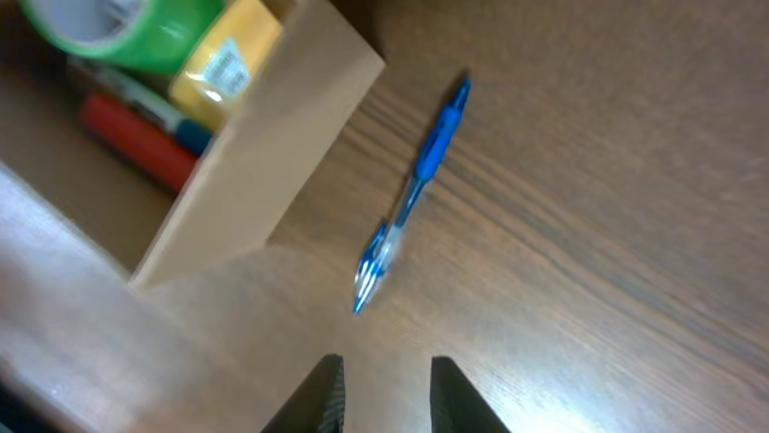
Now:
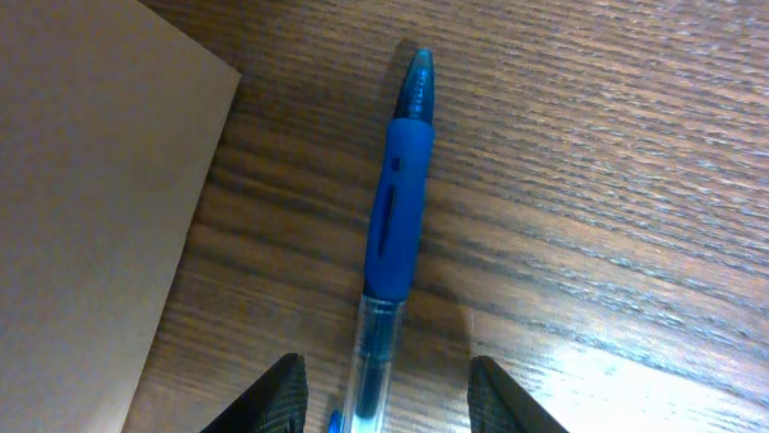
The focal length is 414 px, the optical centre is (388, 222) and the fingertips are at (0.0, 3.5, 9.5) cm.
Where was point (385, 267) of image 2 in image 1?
[424, 166]
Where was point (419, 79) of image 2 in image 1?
[461, 92]
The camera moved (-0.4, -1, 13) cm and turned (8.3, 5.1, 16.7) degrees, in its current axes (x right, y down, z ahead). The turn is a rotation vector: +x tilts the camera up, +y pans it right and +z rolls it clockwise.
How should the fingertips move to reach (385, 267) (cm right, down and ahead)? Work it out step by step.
Same point in image 1: (424, 166)
Lens distortion: small
With the camera's turn undone = (424, 166) rotated by (-8.3, -5.1, -16.7) degrees = (379, 223)
Parallax in y = 223 − 267 = -44 px
Pixels from centre = 223 − 222 = 1 px
Depth = (focal length × move down − pixels from centre × move ahead) / parallax = (414 × (-1) − 1 × 13) / (-44) = (-414 − 13) / (-44) = -427 / (-44) = 9.7 cm
Right of the camera = (x − centre x) × depth / focal length = (385 − 388) × 9.7 / 414 = -0.1 cm
Down from the camera = (y − centre y) × depth / focal length = (267 − 222) × 9.7 / 414 = 1.1 cm
From the fingertips = (right, down, depth) − fingertips = (-0.1, 1.1, 9.7) − (0.0, 3.5, 9.5) = (-0.1, -2.4, 0.2) cm
If I closed now, would that point be between the fingertips? no
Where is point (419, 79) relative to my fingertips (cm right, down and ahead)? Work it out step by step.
Same point in image 1: (461, 92)
Lens distortion: small
With the camera's turn undone = (461, 92) rotated by (-8.3, -5.1, -16.7) degrees = (392, 146)
Parallax in y = 146 − 79 = 67 px
Pixels from centre = 146 − 222 = -76 px
Depth = (focal length × move down − pixels from centre × move ahead) / parallax = (414 × (-1) − (-76) × 13) / 67 = (-414 − (-988)) / 67 = 574 / 67 = 8.6 cm
Right of the camera = (x − centre x) × depth / focal length = (419 − 388) × 8.6 / 414 = 0.6 cm
Down from the camera = (y − centre y) × depth / focal length = (79 − 222) × 8.6 / 414 = -3.0 cm
From the fingertips = (right, down, depth) − fingertips = (0.6, -3.0, 8.6) − (0.0, 3.5, 9.5) = (0.6, -6.5, -0.9) cm
If I closed now, would that point be between the fingertips? no
